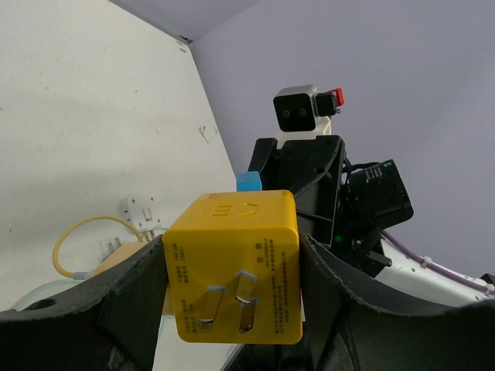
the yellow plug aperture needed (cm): 5.7
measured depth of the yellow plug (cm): 12.7
